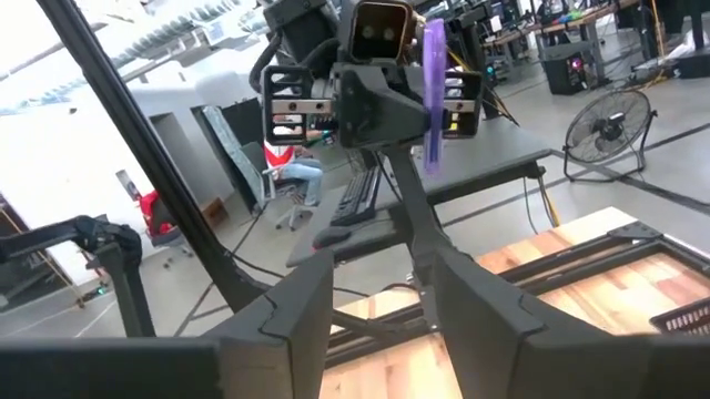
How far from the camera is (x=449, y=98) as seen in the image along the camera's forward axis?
0.314m

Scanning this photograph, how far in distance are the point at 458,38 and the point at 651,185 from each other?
6.454 feet

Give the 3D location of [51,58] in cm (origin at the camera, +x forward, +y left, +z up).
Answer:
(436.1, 368.5, 177.1)

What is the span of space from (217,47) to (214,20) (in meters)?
0.505

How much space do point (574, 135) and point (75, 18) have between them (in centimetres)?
291.0

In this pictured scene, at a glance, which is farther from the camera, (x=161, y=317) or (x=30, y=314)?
(x=30, y=314)

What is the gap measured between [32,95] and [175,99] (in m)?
1.666

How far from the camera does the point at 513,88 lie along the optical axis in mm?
6125

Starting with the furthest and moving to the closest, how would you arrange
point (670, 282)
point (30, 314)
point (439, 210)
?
point (30, 314) → point (439, 210) → point (670, 282)

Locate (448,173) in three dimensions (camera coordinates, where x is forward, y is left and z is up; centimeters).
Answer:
(98.3, -26.5, 7.9)

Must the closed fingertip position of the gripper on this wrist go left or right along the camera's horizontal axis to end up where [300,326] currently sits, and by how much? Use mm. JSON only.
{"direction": "left", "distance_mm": 19}

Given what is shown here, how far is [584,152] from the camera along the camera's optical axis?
8.564 feet

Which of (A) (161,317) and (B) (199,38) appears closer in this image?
(A) (161,317)

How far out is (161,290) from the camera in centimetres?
437.9

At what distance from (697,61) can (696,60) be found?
0.050ft

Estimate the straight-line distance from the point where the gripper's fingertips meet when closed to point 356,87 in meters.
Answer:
0.175

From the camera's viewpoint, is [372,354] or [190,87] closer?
[372,354]

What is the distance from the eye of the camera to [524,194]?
286.4cm

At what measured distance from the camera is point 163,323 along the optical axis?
346.0 centimetres

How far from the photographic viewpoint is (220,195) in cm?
580.6

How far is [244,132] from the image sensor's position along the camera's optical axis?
5666mm

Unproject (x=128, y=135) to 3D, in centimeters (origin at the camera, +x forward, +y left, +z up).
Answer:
(55.5, 34.8, 10.4)

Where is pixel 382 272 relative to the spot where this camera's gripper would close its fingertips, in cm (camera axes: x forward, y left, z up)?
(254.5, -21.4, -49.8)

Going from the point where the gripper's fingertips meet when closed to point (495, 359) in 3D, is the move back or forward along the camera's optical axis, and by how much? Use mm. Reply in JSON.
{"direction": "back", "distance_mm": 39}

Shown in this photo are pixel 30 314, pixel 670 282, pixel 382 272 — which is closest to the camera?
pixel 670 282

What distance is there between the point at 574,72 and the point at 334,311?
5.242 m

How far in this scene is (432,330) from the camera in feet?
2.196
